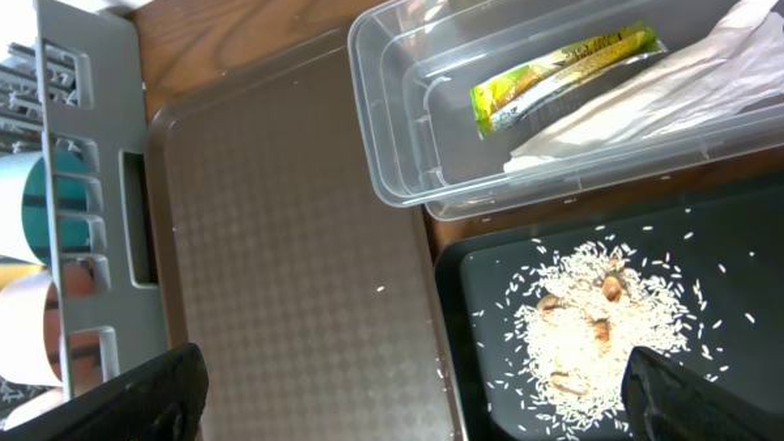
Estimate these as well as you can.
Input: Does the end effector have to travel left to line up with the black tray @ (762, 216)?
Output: No
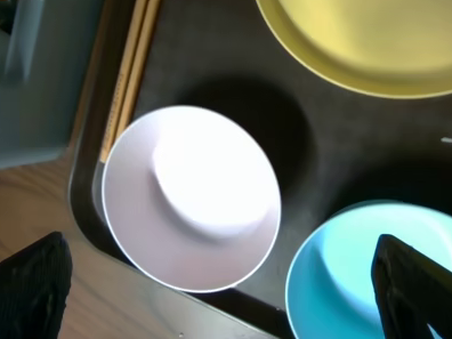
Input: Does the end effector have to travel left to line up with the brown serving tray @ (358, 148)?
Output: No
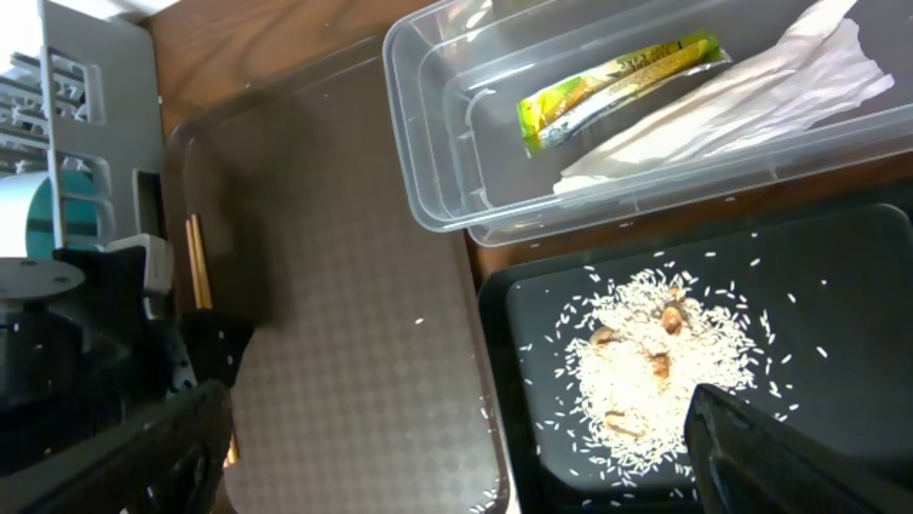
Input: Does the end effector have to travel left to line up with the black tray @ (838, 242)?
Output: No
